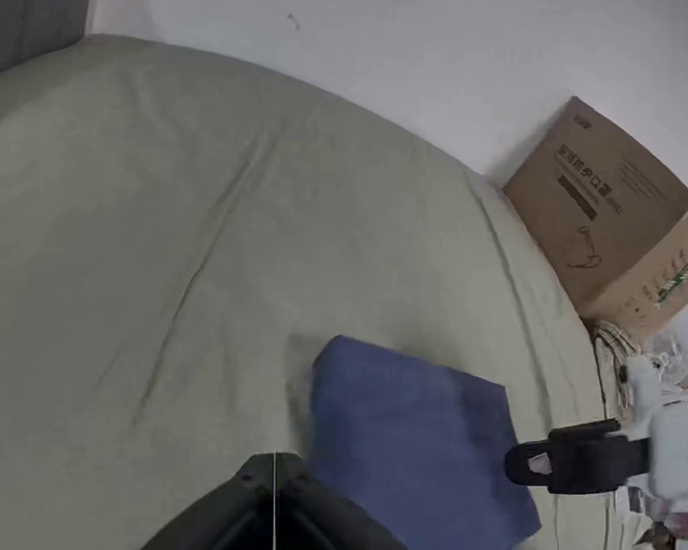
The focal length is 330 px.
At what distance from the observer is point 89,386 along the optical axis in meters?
0.157

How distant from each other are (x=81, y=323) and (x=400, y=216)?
0.454 metres

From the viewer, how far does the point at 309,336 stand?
27.6 centimetres

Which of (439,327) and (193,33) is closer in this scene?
(439,327)

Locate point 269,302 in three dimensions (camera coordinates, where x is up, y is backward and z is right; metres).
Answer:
(-0.023, -0.278, -0.063)

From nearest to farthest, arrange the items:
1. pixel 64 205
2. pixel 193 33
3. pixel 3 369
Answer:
pixel 3 369
pixel 64 205
pixel 193 33

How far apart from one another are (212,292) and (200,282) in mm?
13

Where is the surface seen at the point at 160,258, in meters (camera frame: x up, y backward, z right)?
(0.017, -0.249, -0.151)

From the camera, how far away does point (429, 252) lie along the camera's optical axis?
1.626ft

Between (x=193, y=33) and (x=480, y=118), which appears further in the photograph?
(x=480, y=118)

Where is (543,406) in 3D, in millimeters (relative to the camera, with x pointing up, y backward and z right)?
(-175, -409, 295)

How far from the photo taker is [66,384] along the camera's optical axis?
148 millimetres

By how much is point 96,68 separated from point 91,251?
20.99 inches

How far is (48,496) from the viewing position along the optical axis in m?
0.102

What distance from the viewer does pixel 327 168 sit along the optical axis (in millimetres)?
513

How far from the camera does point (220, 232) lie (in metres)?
0.303

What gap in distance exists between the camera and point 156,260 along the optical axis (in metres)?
0.246

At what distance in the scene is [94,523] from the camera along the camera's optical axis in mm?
109

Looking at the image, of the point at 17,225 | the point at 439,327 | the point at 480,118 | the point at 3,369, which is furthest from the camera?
the point at 480,118

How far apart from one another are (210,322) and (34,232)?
178 mm

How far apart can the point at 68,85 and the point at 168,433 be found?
1.929ft

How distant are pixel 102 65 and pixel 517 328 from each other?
0.911 meters

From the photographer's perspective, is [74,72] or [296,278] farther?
[74,72]
